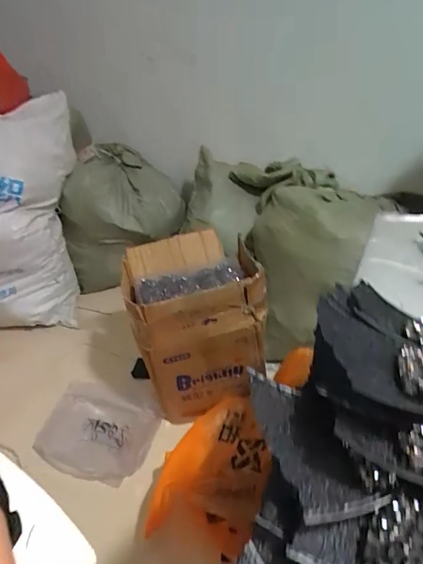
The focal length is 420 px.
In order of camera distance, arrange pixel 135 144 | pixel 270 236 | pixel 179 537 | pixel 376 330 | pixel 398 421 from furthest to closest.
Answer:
1. pixel 135 144
2. pixel 270 236
3. pixel 179 537
4. pixel 376 330
5. pixel 398 421

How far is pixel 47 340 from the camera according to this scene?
1.576 m

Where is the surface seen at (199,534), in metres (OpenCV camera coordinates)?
(-0.025, 0.544, 0.912)

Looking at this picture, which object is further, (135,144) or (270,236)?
(135,144)

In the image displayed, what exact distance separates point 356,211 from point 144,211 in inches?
28.98

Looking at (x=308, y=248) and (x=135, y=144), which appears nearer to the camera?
(x=308, y=248)

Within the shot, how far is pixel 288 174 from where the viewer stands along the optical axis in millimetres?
1386

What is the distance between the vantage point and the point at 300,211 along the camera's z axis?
4.160ft

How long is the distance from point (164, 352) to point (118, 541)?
56.2 centimetres

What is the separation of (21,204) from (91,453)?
80.8 centimetres

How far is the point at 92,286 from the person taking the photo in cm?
168.4

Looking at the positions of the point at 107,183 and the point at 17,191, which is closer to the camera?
the point at 17,191

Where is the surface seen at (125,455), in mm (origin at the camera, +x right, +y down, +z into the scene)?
(-217, 439, 1073)

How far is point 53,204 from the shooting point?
143.4 cm

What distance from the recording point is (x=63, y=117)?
4.887 ft

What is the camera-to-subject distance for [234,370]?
3.652ft

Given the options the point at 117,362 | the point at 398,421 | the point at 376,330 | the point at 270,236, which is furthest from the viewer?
the point at 117,362

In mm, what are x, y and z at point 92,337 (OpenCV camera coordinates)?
(-438, 205, 1557)

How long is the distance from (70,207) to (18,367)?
61.2 cm

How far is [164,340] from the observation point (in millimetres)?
1021

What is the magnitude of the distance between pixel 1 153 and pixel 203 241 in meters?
0.705

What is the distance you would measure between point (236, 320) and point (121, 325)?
65.8 centimetres

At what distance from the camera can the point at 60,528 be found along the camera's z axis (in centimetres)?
36.3
